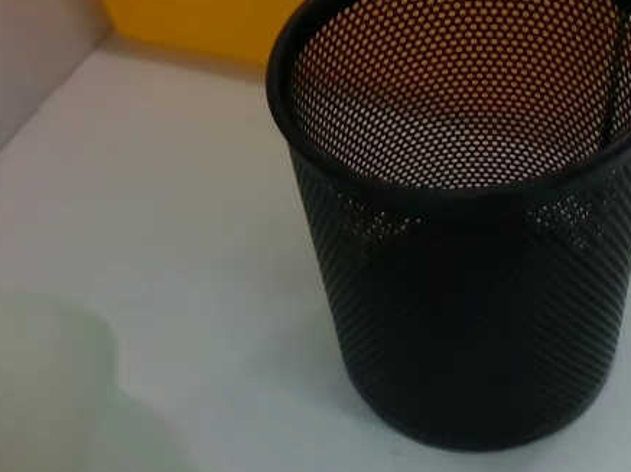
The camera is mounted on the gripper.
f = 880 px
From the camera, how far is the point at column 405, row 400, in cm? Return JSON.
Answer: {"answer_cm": 22.4}
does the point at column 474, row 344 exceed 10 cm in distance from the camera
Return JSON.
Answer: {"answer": true}
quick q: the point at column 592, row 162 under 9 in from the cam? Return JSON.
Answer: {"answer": true}
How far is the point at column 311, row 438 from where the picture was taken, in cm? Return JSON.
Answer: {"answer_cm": 24.6}
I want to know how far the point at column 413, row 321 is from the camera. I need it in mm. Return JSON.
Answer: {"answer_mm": 193}
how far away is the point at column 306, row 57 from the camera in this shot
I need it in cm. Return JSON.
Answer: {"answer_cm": 20.4}
